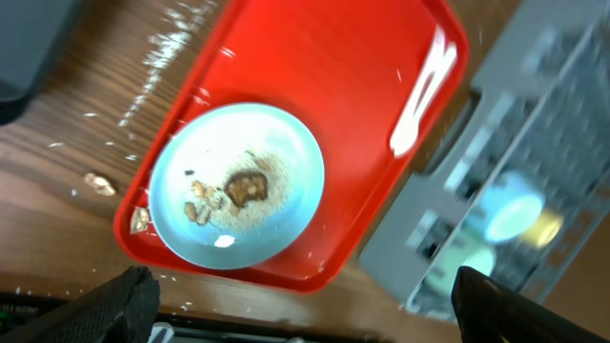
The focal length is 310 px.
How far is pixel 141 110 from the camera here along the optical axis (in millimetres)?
268

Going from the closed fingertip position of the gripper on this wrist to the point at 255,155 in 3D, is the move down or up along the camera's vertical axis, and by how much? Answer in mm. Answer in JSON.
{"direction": "up", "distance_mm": 51}

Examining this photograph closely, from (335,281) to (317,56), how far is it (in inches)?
12.90

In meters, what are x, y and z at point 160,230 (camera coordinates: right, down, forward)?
(-0.139, 0.056, 0.295)

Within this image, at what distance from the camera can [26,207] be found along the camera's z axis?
25.5 cm

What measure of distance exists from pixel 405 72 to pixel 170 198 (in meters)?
0.31

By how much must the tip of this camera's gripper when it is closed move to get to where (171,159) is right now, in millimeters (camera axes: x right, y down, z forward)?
(-124, -45, 192)

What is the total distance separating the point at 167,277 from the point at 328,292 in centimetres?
24.3

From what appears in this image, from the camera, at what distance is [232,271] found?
36.7 cm

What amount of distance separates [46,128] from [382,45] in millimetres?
334

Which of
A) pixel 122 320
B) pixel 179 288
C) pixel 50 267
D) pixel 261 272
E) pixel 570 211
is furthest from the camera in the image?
pixel 570 211

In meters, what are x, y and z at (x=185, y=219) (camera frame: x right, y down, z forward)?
(-0.123, 0.048, 0.315)

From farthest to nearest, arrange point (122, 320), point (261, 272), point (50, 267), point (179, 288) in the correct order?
point (261, 272), point (179, 288), point (50, 267), point (122, 320)

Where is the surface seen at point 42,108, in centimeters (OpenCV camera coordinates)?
(-20.3, -4.9, 23.6)

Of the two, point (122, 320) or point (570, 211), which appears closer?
point (122, 320)

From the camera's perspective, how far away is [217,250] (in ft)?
1.13

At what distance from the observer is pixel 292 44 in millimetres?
307

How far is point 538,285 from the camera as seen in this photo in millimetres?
699

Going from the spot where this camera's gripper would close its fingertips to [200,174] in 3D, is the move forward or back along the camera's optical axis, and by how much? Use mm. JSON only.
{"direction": "forward", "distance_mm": 208}

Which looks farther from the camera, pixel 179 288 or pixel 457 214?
pixel 457 214

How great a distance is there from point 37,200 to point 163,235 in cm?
10.4

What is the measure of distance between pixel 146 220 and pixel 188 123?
0.343 feet

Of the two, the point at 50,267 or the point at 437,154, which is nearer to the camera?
the point at 50,267

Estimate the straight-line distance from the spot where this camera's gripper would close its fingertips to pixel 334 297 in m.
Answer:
0.43

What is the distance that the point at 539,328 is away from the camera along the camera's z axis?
2.36 inches

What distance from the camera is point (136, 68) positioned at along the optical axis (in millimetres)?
255

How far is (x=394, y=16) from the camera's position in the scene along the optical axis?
348mm
